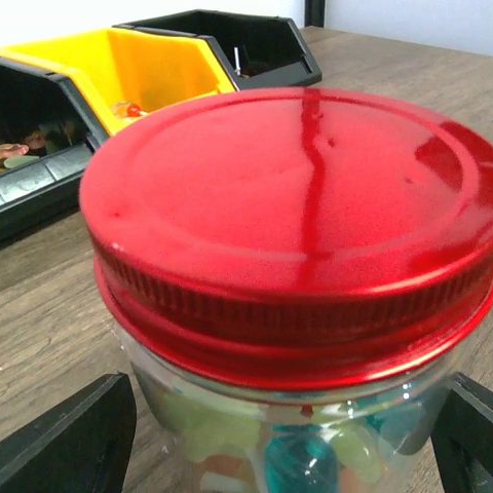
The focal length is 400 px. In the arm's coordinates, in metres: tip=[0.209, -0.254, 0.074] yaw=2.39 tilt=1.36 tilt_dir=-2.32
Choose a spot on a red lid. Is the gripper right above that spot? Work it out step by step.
Red lid: at (293, 238)
Spot straight below the gripper: (280, 396)
Gap right in the picture: about 0.002 m
Gap up in the picture: about -0.016 m (measured in the arm's xy plane; from this camera angle, the point appears above the landing spot)
Picture right, in the arm's axes = (cos(yaw), sin(yaw)) = (cos(2.39), sin(2.39)) = (-0.731, 0.683)
Picture up, in the arm's axes = (-sin(yaw), cos(yaw)) = (-0.683, -0.731)
Move = gap right * picture right + gap up * picture up = 0.002 * (-0.731, 0.683) + (-0.016) * (-0.683, -0.731) = (0.009, 0.013) m
New position = tip + move = (0.209, -0.254) + (0.009, 0.013) = (0.218, -0.241) m
Length of the move = sqrt(0.009^2 + 0.013^2) = 0.016 m
Lined up (within 0.02 m)? 0.016 < 0.02, so yes
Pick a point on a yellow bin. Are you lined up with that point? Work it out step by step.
Yellow bin: at (115, 66)
Spot straight below the gripper: (280, 396)
Gap right in the picture: about -0.169 m
Gap up in the picture: about 0.388 m
Picture right, in the arm's axes = (cos(yaw), sin(yaw)) = (cos(2.39), sin(2.39)) = (-0.731, 0.683)
Picture up, in the arm's axes = (-sin(yaw), cos(yaw)) = (-0.683, -0.731)
Move = gap right * picture right + gap up * picture up = -0.169 * (-0.731, 0.683) + 0.388 * (-0.683, -0.731) = (-0.141, -0.399) m
New position = tip + move = (0.209, -0.254) + (-0.141, -0.399) = (0.068, -0.653) m
Length of the move = sqrt((-0.141)^2 + (-0.399)^2) = 0.423 m
Lined up (within 0.02 m)? 0.423 >= 0.02, so no
